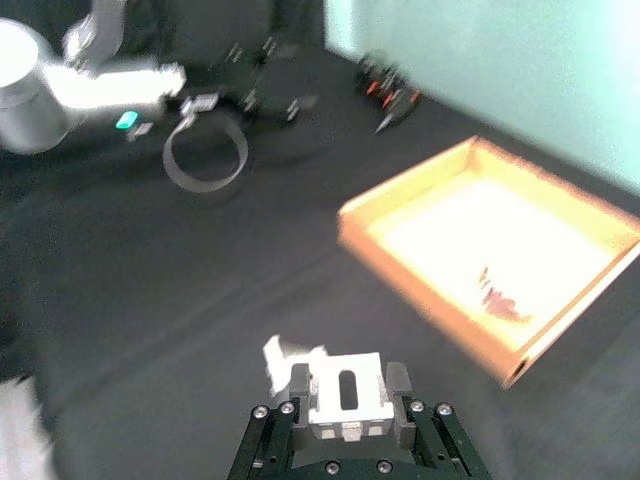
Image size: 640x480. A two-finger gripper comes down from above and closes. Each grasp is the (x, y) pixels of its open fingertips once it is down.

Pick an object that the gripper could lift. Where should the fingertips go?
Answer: [[462, 284], [526, 323]]

